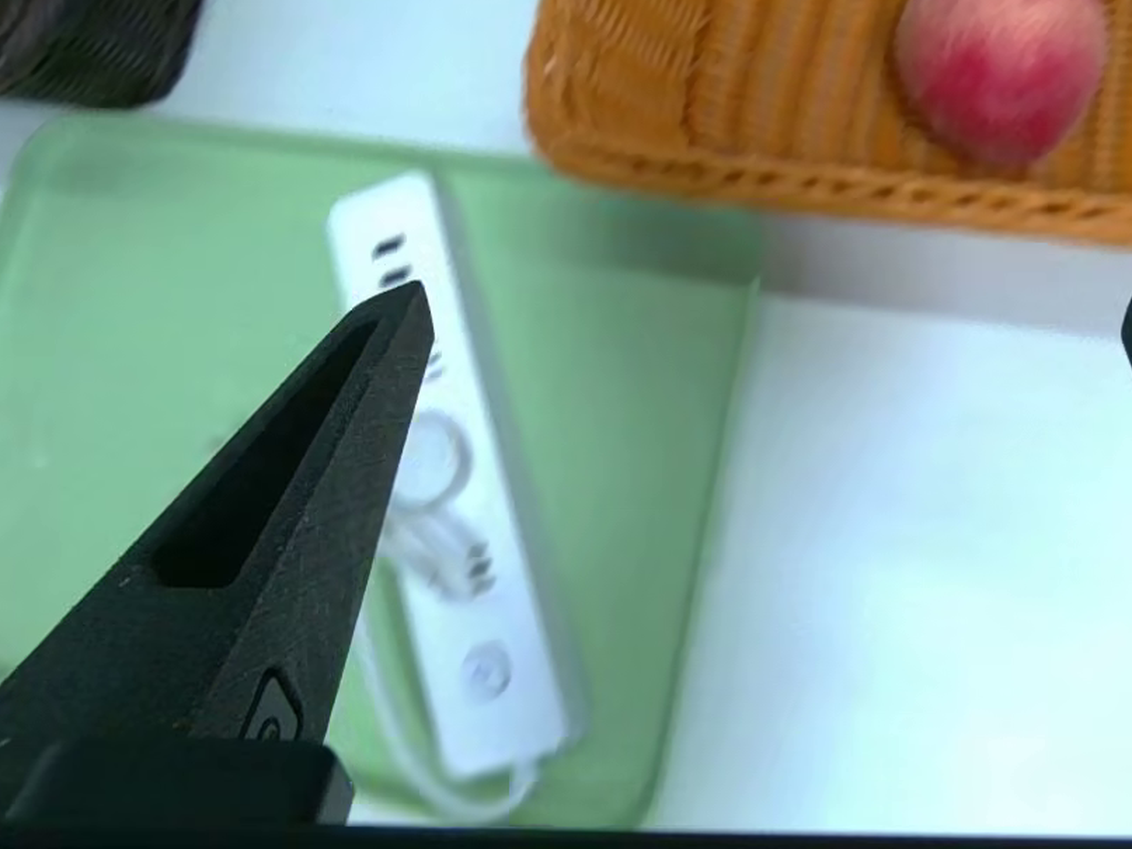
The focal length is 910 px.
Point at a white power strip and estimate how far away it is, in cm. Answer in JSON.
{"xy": [480, 626], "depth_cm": 33.1}
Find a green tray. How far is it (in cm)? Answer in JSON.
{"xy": [156, 292], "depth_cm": 42.9}
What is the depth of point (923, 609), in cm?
33.7
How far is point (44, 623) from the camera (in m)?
0.40
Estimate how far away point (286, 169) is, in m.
0.43
